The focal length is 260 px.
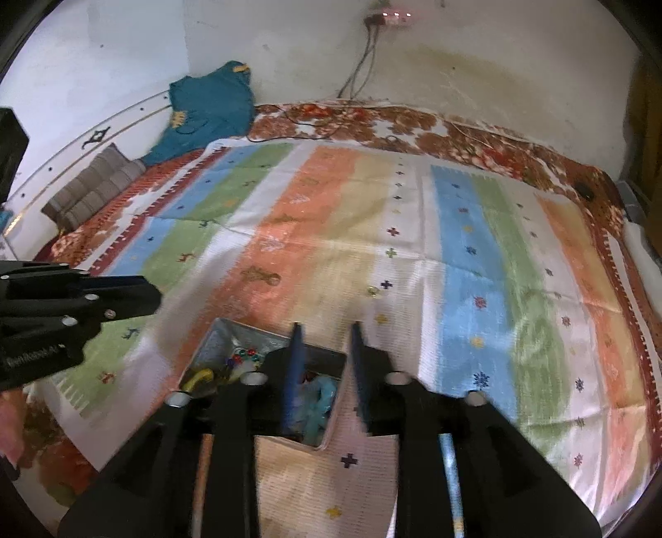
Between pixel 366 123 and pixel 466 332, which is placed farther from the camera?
pixel 366 123

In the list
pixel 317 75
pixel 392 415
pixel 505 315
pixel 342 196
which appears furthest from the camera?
pixel 317 75

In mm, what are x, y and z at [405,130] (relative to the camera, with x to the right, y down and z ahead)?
(252, -470, 736)

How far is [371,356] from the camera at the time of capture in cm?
9.2

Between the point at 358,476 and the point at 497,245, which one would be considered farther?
the point at 497,245

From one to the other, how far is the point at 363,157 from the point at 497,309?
1.634 ft

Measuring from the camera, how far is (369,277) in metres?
0.36

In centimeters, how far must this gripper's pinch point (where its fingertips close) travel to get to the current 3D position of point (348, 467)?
16.1

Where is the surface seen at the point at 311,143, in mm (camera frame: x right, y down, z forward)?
(-55, -375, 685)

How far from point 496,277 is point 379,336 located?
22.7cm

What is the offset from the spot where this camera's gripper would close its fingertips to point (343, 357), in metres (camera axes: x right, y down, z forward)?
(0.010, 0.040, 0.088)

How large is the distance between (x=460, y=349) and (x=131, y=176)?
98.5cm

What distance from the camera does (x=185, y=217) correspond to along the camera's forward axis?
0.47 meters

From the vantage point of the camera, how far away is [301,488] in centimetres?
17.2

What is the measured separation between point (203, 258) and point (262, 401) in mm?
373

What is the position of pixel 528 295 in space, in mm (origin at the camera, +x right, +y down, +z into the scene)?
(321, 40, 321)

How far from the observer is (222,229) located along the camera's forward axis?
427mm

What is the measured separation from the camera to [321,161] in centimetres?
60.2

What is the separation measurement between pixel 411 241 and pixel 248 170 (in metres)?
0.44

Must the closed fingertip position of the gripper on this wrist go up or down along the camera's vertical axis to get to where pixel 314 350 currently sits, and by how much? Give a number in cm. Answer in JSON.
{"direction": "down", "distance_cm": 3.7}

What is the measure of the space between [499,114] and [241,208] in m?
0.97

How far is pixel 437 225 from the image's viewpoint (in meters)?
0.43

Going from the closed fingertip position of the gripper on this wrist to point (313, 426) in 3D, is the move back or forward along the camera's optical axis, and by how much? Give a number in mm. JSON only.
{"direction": "forward", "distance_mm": 86}

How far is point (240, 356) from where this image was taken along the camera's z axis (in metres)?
0.27

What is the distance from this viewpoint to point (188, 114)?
0.77 m

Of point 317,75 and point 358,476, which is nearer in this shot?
point 358,476

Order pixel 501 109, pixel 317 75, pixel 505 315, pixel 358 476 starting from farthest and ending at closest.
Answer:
1. pixel 317 75
2. pixel 501 109
3. pixel 505 315
4. pixel 358 476
